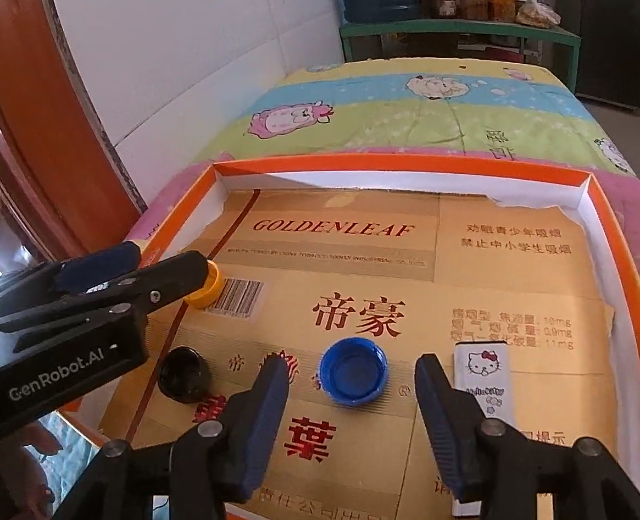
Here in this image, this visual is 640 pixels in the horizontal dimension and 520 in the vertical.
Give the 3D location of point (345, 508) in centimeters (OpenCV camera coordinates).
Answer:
(0.8, 10.3, 11.3)

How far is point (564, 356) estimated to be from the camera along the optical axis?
0.425ft

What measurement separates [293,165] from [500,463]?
0.780 feet

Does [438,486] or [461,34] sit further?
[461,34]

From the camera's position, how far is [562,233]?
0.178 metres

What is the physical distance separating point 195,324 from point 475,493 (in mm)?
178

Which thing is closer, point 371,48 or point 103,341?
point 103,341

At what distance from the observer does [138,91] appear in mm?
300

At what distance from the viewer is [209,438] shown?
0.238ft

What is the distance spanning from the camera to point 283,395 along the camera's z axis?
110mm

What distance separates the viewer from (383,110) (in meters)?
0.359

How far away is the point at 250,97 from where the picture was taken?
51.3cm

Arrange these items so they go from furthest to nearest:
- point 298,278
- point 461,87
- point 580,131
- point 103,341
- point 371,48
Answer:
point 371,48, point 461,87, point 580,131, point 298,278, point 103,341

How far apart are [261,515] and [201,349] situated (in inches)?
3.86

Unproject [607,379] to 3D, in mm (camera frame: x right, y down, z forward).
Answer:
(141, 58, 113)

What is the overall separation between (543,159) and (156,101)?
0.410 metres

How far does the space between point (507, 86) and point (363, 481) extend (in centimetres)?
49.2

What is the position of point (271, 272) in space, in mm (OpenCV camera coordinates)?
(-30, 8, 209)

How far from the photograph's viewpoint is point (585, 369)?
0.399ft

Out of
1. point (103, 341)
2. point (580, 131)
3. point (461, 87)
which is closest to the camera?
point (103, 341)

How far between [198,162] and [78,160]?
0.496 feet

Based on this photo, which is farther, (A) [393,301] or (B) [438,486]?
(A) [393,301]

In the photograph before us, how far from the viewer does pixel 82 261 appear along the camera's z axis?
0.514 ft
